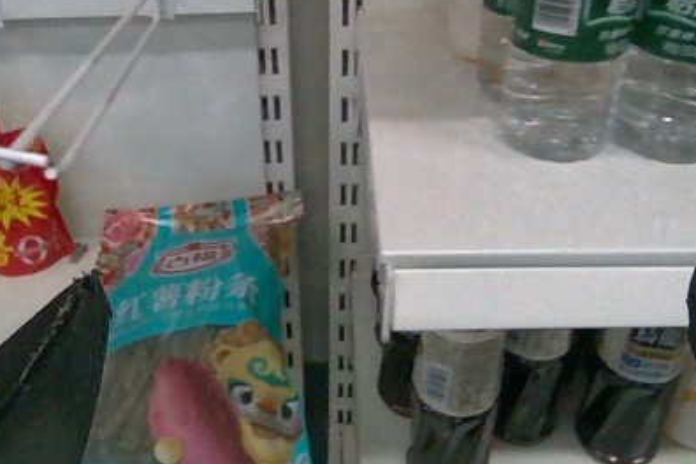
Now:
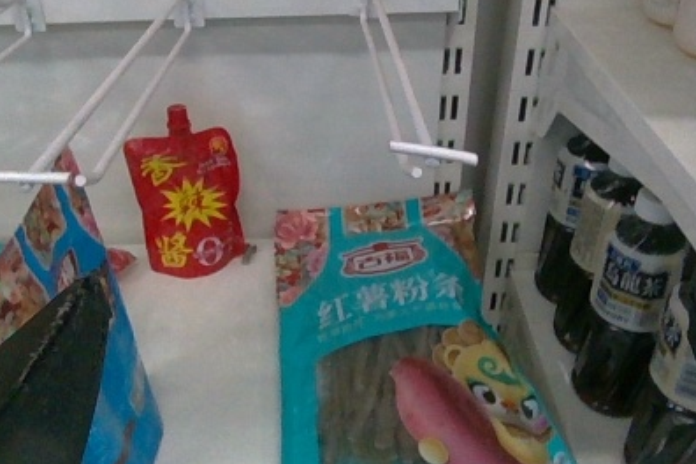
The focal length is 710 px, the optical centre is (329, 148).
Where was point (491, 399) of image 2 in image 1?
[247, 400]
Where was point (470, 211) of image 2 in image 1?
[297, 212]
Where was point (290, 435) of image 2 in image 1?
hidden
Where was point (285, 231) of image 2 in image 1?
[115, 230]
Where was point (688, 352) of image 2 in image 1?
[428, 354]
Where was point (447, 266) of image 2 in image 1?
[249, 266]
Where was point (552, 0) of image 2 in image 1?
[359, 1]
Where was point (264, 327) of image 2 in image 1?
hidden
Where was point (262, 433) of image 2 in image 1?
hidden
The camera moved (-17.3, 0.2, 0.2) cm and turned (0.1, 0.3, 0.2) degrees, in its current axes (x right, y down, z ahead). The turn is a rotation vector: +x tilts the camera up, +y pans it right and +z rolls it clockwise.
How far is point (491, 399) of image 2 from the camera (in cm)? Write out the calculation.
Same point in image 1: (247, 400)
Lens distortion: small
Corrected for the turn = (247, 400) rotated by (-0.1, -0.3, -0.2) degrees = (244, 402)
Parallax in x = 244 - 491 = -247 px
Pixels from centre = 244 - 329 = -85 px
Depth = (focal length × move right - pixels from centre × move ahead) / parallax = (710 × (-17.3) - (-85) × 0.2) / (-247) = (-12283 - (-17)) / (-247) = -12266 / (-247) = 49.7 cm
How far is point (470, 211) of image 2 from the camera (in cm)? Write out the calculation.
Same point in image 1: (297, 212)
Lens distortion: small
Corrected for the turn = (297, 212) rotated by (-0.1, -0.3, -0.2) degrees = (293, 213)
Parallax in x = 293 - 470 = -177 px
Pixels from centre = 293 - 329 = -36 px
Depth = (focal length × move right - pixels from centre × move ahead) / parallax = (710 × (-17.3) - (-36) × 0.2) / (-177) = (-12283 - (-7.2)) / (-177) = -12275.8 / (-177) = 69.4 cm
